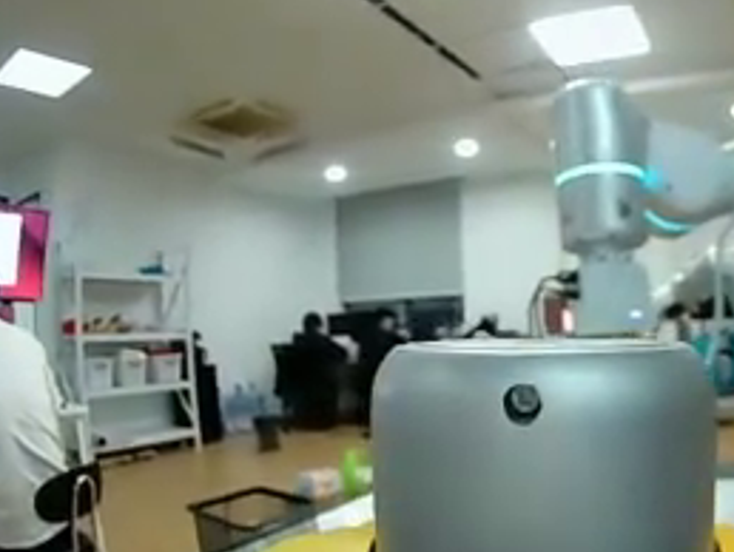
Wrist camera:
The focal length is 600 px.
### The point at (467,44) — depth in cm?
Around 335cm

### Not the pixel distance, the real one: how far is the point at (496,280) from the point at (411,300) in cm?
Around 89cm

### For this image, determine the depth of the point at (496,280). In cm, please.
Around 545cm

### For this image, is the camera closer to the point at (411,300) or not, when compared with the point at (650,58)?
No

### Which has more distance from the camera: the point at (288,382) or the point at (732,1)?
The point at (288,382)

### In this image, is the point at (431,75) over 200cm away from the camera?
Yes

